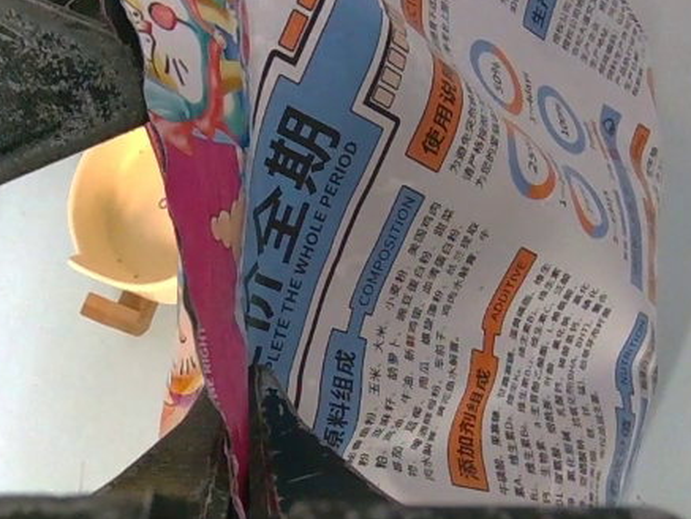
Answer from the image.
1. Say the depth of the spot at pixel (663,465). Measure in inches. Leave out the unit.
12.8
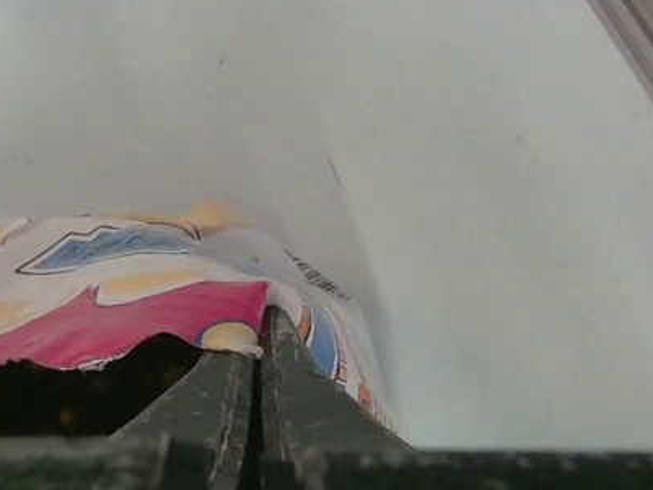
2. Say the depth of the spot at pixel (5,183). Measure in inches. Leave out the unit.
20.8
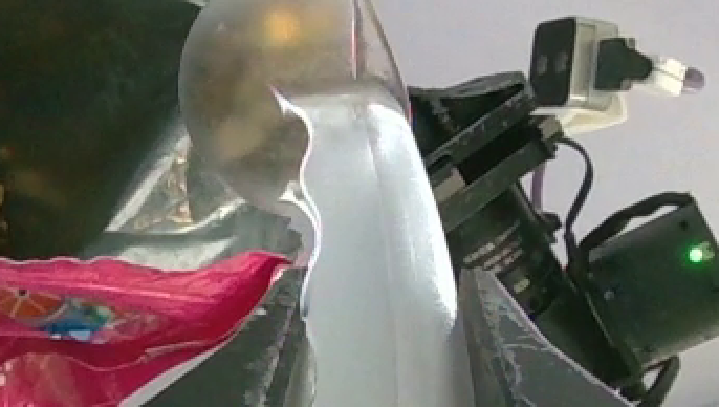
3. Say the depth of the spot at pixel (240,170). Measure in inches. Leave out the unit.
7.1
